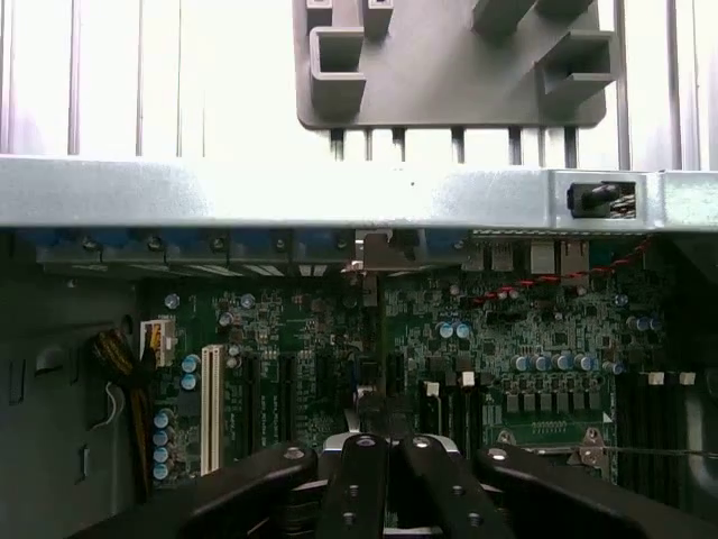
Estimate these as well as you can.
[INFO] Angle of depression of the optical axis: 83°
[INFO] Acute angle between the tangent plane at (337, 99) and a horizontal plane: 85°
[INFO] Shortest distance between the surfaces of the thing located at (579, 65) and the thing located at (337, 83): 4.6 inches
